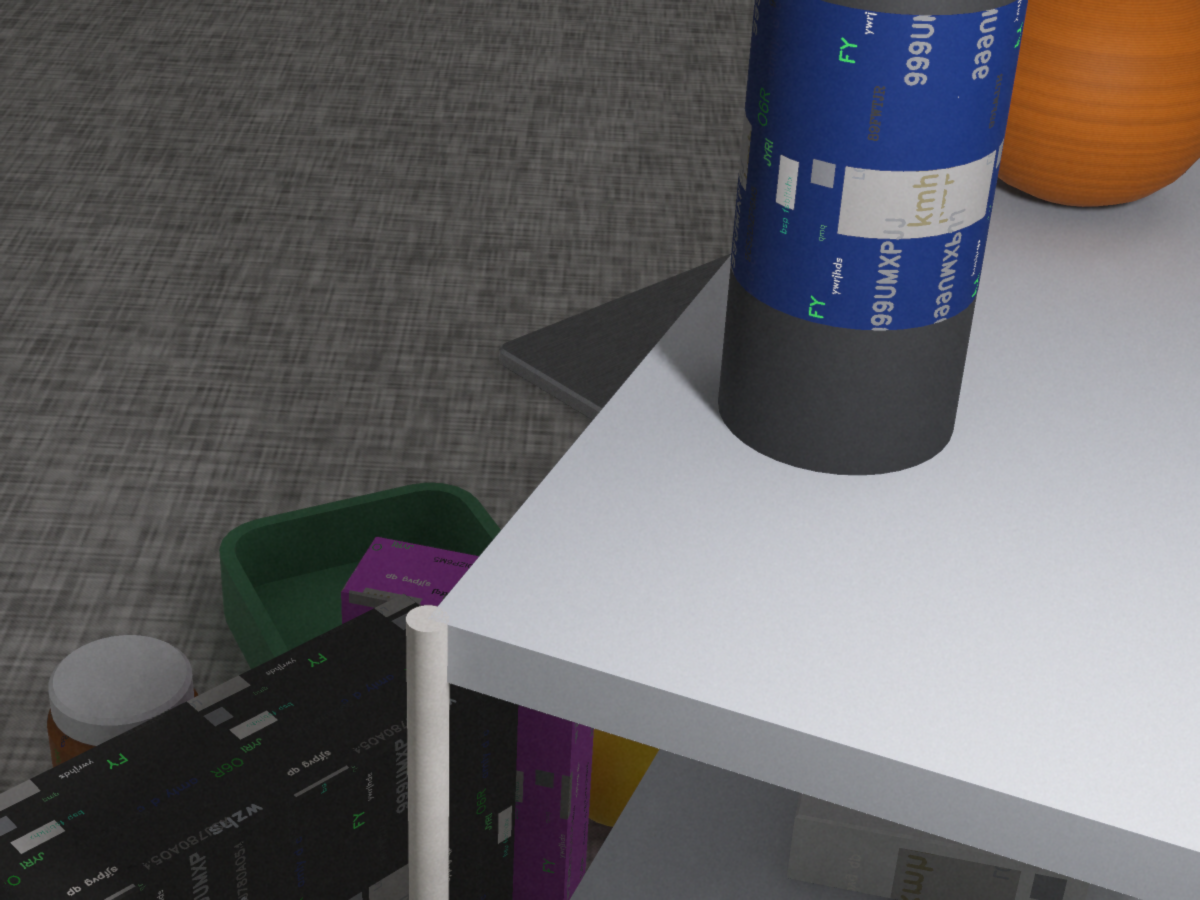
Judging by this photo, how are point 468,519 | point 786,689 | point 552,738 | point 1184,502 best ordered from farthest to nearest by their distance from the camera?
point 468,519, point 552,738, point 1184,502, point 786,689

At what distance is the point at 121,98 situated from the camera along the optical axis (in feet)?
5.04

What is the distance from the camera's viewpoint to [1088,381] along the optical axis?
501 mm

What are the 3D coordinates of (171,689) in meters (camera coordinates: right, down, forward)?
(-0.171, 0.095, 0.755)

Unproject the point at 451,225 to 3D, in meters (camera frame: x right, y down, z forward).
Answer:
(-0.107, -0.162, 1.366)

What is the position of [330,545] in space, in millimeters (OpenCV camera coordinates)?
(-142, 50, 996)

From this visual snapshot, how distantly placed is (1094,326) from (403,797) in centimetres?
25.7

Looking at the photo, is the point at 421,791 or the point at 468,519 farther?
the point at 468,519

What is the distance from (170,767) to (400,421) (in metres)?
0.58

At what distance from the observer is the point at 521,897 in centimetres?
74.5

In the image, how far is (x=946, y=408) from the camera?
0.46 m

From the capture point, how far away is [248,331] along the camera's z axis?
1.22 metres

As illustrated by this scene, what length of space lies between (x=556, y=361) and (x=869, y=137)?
77.6 cm

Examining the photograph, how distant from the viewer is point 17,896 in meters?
0.53

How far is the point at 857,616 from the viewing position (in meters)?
0.41

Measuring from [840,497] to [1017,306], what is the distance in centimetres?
11.8

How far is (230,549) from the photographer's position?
0.95 meters

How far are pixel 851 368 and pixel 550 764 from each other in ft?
1.00

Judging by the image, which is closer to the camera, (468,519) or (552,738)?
(552,738)

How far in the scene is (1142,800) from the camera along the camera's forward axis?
14.35 inches

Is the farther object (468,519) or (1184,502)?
(468,519)

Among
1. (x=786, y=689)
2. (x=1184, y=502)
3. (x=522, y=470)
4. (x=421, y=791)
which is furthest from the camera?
(x=522, y=470)

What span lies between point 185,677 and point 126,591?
236 millimetres
